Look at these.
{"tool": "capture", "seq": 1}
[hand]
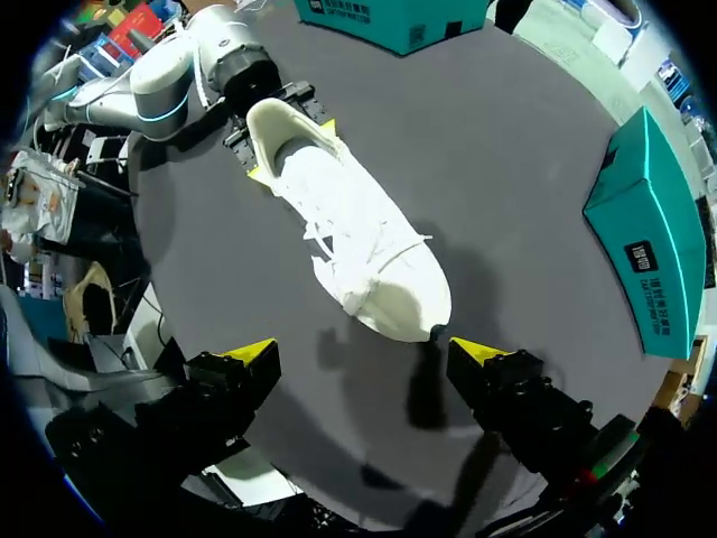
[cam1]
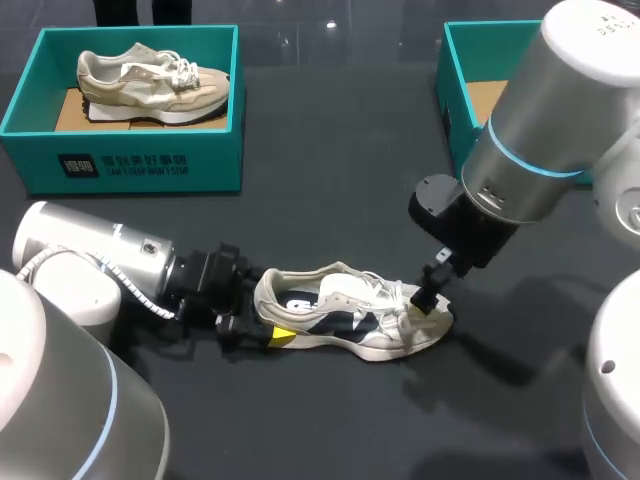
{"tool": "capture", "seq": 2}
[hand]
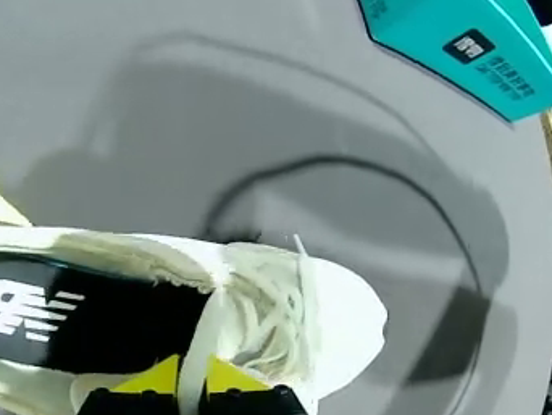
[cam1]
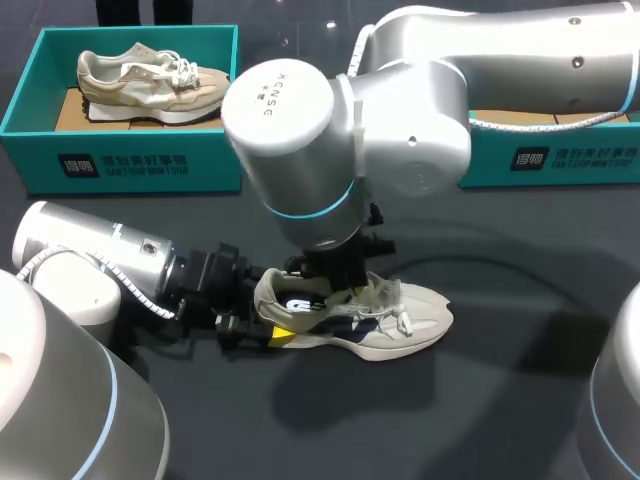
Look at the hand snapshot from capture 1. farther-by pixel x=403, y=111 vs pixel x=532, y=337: 6.2 cm
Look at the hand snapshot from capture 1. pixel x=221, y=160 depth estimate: 32.2 cm
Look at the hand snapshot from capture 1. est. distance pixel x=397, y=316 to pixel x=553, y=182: 30.0 cm
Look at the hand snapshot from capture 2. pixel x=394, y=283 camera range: 29.2 cm
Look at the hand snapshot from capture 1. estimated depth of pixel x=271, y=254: 28.6 cm
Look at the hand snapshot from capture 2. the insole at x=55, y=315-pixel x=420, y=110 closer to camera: The insole at x=55, y=315
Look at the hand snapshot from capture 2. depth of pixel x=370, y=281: 27.9 cm
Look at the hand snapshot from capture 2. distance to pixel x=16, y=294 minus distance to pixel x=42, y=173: -5.0 cm
